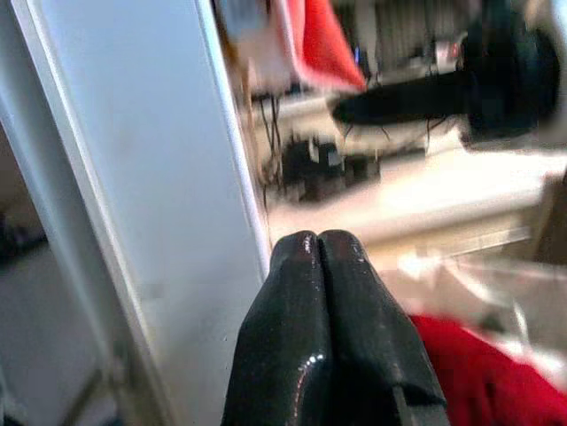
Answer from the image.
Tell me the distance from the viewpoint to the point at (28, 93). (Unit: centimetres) 28.0
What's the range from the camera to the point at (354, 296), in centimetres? 6.4
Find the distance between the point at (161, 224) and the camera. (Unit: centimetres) 32.3
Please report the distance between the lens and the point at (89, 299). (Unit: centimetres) 32.9
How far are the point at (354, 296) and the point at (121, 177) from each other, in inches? 11.5
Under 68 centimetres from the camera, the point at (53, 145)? yes
